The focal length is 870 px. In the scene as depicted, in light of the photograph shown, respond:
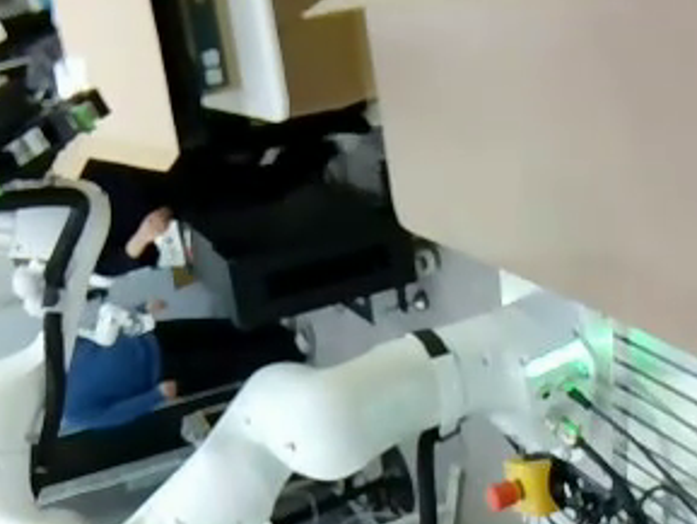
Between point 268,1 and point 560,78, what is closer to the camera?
point 560,78

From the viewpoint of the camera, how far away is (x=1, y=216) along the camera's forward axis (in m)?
0.783

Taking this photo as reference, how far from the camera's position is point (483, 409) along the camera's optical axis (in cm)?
97.8

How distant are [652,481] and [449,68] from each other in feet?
1.630

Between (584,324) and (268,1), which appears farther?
(268,1)

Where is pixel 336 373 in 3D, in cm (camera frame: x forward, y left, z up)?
(91.9, 1.2, -11.7)

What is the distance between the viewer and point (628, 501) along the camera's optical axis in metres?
0.946

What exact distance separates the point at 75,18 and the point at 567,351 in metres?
1.315

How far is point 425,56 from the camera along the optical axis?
918mm

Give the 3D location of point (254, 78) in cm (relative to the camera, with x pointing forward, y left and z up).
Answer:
(169.3, 18.0, 36.2)

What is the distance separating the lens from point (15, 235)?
79.1cm

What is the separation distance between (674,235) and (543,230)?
6.97 inches

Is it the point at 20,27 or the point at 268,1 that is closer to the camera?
the point at 20,27

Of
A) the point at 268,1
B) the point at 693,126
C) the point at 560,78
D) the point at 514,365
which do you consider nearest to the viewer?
the point at 693,126

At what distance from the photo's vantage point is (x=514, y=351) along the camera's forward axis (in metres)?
0.970

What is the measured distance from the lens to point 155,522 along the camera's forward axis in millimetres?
839

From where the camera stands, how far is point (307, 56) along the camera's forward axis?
1996 millimetres

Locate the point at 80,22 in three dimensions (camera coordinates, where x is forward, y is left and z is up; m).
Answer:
(1.763, 0.558, 0.519)

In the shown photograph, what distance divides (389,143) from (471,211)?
0.637 ft

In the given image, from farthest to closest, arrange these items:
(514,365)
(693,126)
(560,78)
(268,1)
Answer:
(268,1)
(514,365)
(560,78)
(693,126)

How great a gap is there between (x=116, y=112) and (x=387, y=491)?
2465mm

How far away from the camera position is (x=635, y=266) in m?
0.677

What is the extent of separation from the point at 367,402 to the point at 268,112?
3.008 feet
